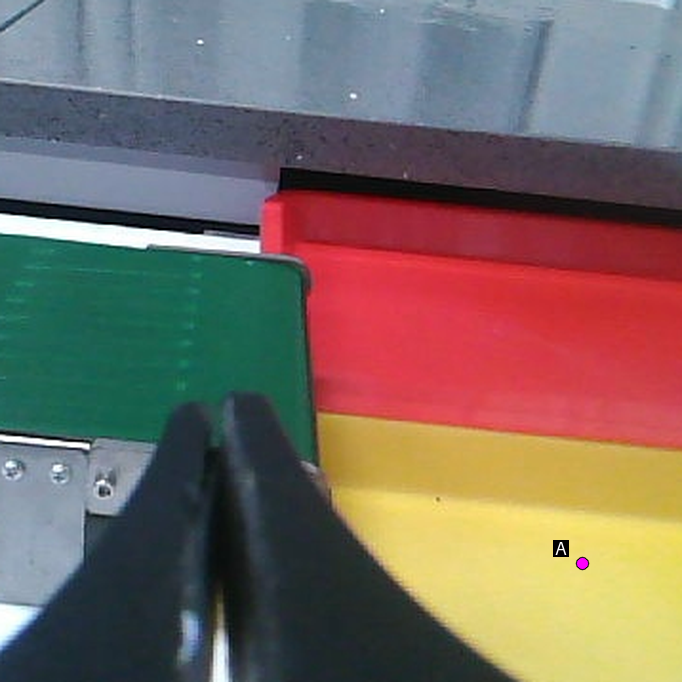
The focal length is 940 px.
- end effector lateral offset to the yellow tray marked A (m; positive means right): 0.14
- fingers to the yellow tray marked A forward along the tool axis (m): 0.20
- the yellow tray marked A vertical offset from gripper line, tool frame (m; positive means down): 0.19
